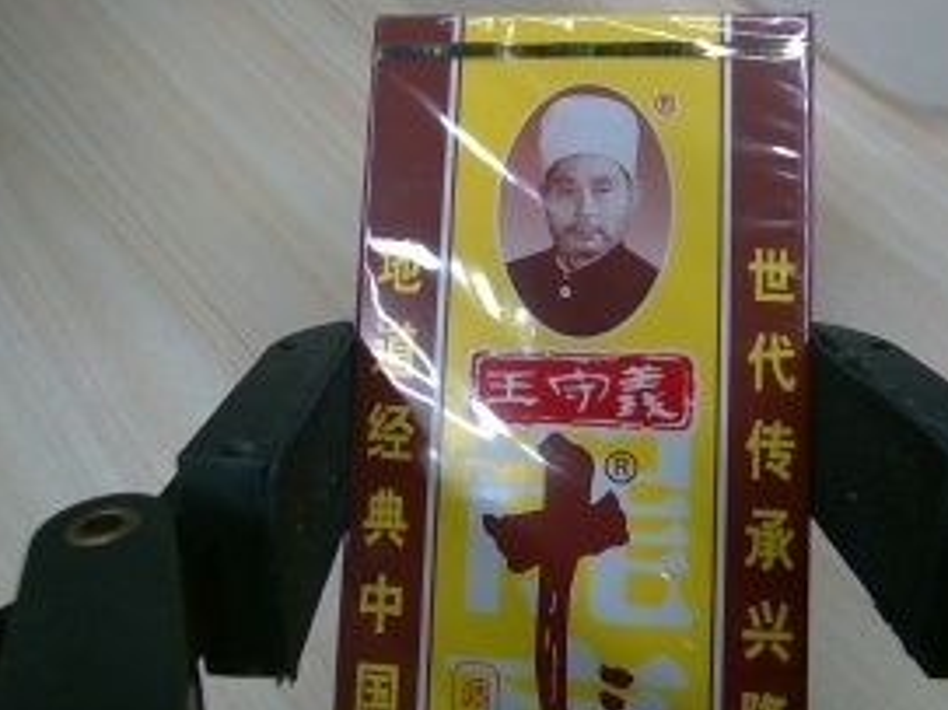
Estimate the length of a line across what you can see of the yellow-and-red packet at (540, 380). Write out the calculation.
Physical size ≈ 4.9 cm
Edges: (358, 379), (805, 383)
Size in the image = √((805 − 358)² + (383 − 379)²) = 447 px
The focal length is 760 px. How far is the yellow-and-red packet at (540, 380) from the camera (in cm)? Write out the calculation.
Depth = focal length × physical size ÷ size in the image = 760 × 4.9 ÷ 447 = 8.3 cm
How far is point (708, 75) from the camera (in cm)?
8.5
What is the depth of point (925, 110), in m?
0.164
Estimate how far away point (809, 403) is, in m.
0.082
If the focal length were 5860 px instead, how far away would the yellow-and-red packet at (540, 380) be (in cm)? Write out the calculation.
Depth = focal length × physical size ÷ size in the image = 5860 × 4.9 ÷ 447 = 64.2 cm
